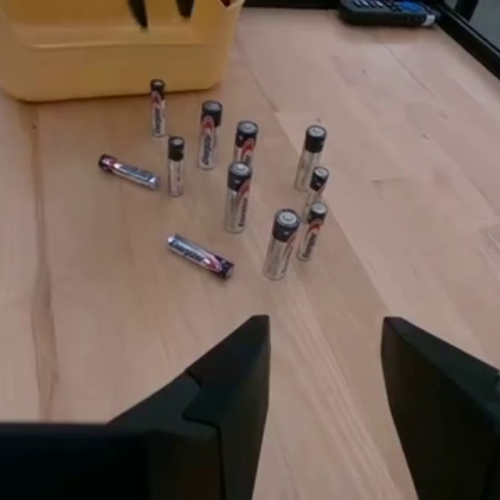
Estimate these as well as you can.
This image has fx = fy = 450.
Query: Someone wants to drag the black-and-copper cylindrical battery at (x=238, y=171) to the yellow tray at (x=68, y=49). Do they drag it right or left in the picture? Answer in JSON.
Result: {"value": "left"}
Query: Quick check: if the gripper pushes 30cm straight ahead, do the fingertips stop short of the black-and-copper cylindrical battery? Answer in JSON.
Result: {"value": false}
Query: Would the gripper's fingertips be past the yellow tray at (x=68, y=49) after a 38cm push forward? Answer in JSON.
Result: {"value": true}
